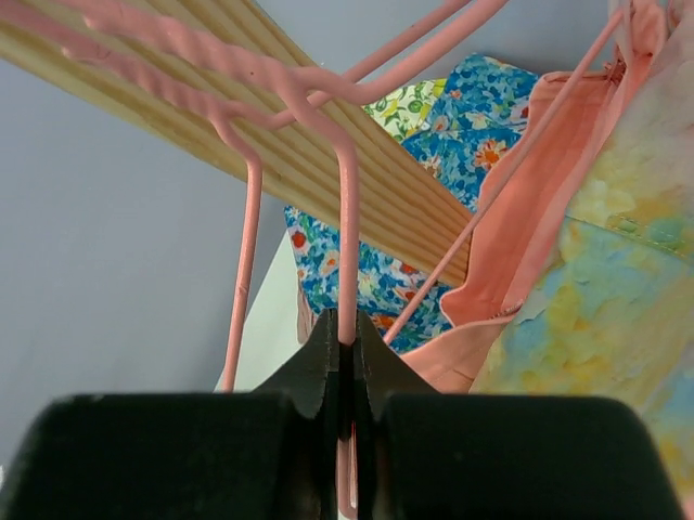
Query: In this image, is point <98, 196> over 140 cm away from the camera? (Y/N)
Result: N
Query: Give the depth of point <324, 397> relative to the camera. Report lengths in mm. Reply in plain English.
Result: The estimated depth of point <324, 397> from the camera is 76 mm.
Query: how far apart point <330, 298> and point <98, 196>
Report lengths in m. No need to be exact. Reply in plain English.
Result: Between point <330, 298> and point <98, 196>, the distance is 0.36 m.
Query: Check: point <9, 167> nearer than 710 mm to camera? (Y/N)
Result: Y
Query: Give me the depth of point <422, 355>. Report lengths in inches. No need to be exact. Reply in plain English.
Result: The camera sees point <422, 355> at a depth of 10 in.
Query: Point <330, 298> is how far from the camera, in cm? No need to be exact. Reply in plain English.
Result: The distance from the camera to point <330, 298> is 52 cm.
